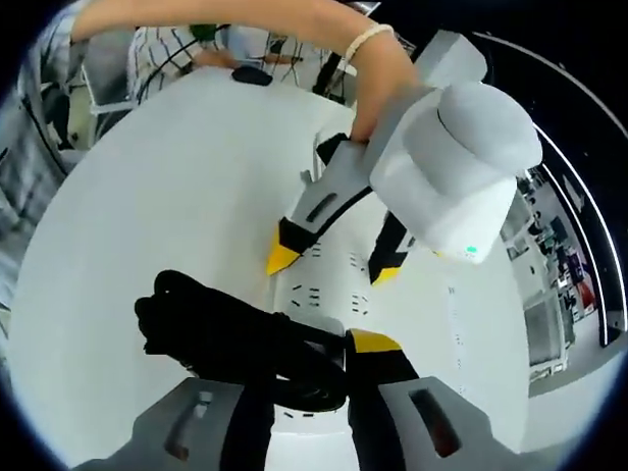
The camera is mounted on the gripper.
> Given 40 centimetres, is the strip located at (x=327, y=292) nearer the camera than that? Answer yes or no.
Yes.
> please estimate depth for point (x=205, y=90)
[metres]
0.308 metres.
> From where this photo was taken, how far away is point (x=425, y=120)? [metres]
0.066 metres.
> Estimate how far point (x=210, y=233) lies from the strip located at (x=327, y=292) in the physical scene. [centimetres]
12.5 centimetres.
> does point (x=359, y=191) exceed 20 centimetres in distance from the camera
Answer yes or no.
No.
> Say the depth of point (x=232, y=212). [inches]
8.5 inches.
